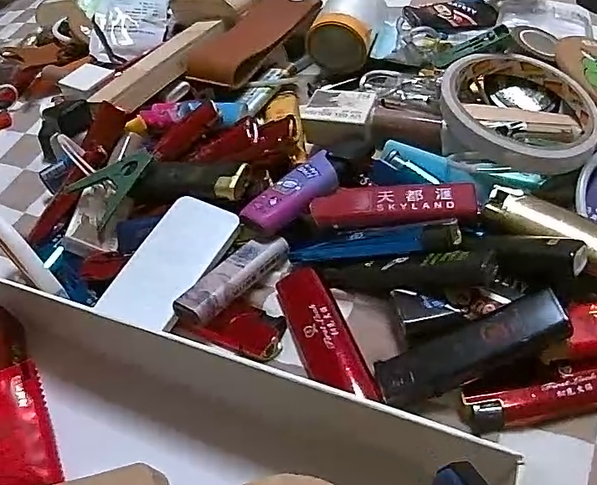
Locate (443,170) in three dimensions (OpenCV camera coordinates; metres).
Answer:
(0.074, -0.037, 0.254)

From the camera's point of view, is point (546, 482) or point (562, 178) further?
point (562, 178)

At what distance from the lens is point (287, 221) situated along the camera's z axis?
9.89 inches

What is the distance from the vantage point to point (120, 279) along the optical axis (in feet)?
0.793

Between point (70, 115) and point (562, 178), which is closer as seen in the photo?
point (562, 178)

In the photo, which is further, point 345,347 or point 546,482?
point 345,347

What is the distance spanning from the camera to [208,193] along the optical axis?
268 mm

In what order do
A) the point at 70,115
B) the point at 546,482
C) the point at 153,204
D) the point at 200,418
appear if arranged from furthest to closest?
the point at 70,115 → the point at 153,204 → the point at 200,418 → the point at 546,482

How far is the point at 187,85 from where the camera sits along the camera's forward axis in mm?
358

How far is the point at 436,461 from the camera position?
153 millimetres

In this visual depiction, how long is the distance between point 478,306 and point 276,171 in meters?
0.135

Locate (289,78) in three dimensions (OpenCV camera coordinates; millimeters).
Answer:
(-4, -112, 340)

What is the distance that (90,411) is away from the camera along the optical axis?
21.4 centimetres

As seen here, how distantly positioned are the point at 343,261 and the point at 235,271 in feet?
0.164

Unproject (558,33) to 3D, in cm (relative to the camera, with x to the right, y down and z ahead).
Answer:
(20.2, -16.3, 33.8)

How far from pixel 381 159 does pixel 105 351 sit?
0.548 ft

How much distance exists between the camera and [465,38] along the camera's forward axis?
0.341 m

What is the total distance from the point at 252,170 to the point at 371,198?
0.221ft

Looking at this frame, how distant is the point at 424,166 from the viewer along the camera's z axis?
0.846ft

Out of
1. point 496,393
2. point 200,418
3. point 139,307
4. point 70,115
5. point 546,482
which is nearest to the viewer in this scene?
point 546,482

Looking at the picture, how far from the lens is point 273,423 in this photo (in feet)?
0.622

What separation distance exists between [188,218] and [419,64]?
19.3 cm

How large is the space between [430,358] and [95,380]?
0.151m
